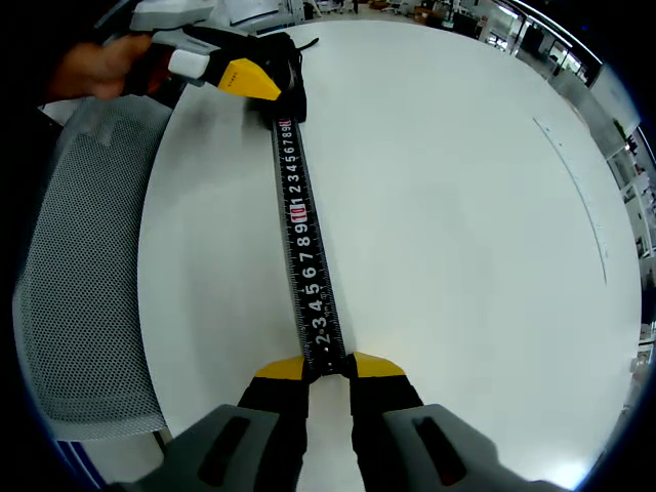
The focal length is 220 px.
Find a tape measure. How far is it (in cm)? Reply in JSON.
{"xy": [318, 322], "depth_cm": 11.6}
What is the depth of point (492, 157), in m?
0.158
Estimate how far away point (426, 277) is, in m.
0.133
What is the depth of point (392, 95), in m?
0.183
